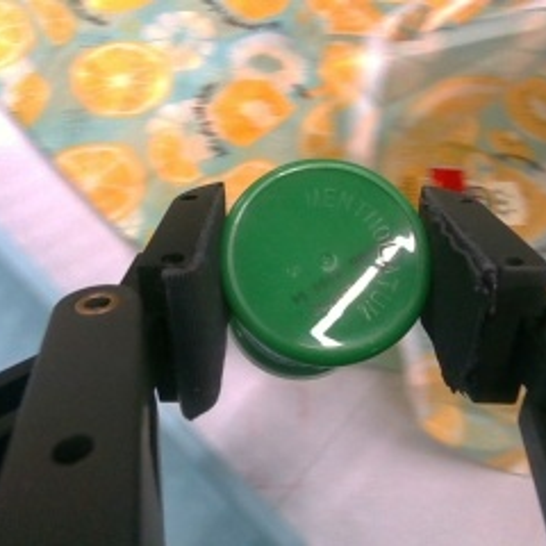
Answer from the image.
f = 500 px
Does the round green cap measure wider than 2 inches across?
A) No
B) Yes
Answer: A
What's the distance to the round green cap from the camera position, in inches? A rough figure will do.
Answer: 3 inches
